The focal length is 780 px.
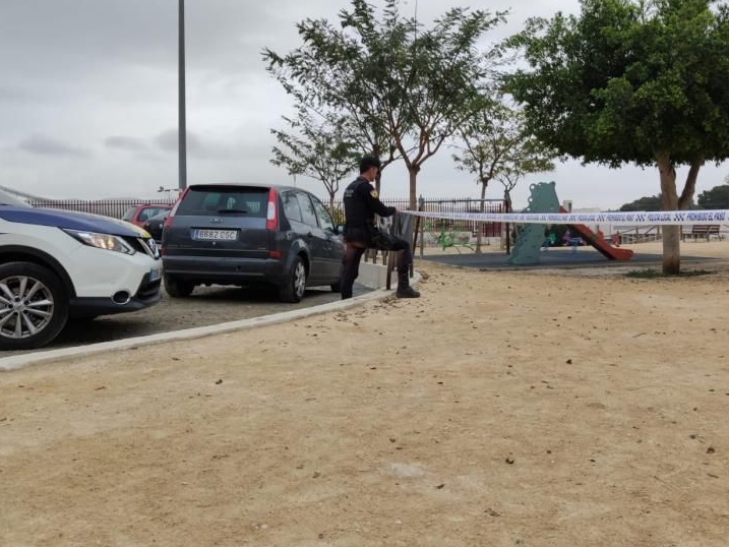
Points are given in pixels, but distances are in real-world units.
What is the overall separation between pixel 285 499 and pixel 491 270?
14.8m

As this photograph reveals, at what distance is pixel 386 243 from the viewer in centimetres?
941

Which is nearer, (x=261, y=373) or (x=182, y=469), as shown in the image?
(x=182, y=469)

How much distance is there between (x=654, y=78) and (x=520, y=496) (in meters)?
13.1

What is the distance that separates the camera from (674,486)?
3.37m

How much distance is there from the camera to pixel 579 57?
15676 mm

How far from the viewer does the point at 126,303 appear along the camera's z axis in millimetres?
7151

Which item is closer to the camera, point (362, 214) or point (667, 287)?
point (362, 214)

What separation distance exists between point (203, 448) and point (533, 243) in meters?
16.7

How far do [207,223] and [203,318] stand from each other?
1.49 m

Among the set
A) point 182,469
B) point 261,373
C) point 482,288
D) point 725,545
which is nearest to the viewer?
point 725,545

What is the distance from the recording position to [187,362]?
5.92 m

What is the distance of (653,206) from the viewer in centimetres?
6516

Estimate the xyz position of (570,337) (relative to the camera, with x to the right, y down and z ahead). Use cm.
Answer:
(191, 59, 716)

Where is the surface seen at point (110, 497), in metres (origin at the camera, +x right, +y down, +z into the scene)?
(-1.04, 0.92, 3.28)

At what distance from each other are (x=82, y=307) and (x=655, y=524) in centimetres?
538

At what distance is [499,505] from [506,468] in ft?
1.46

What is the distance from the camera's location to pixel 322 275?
11529mm

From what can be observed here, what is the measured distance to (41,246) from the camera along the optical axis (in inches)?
268

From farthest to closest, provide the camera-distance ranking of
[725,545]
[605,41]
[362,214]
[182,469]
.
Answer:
[605,41], [362,214], [182,469], [725,545]

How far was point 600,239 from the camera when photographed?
821 inches

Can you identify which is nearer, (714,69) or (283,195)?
(283,195)

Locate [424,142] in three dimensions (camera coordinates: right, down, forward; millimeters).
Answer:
(1741, -3792, 22470)
